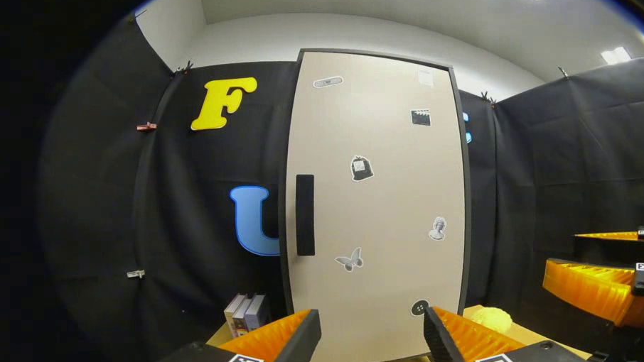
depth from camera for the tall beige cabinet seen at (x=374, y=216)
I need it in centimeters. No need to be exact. Depth: 40 centimeters.
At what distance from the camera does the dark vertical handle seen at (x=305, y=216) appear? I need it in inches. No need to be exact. 15 inches from the camera.
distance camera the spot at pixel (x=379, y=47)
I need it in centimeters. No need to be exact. I'd say 119 centimeters.
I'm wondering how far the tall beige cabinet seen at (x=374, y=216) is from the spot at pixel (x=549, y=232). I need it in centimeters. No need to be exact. 102 centimeters or so.
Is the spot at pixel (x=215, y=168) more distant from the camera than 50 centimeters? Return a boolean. true
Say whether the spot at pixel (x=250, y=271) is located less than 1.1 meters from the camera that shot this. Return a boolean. true
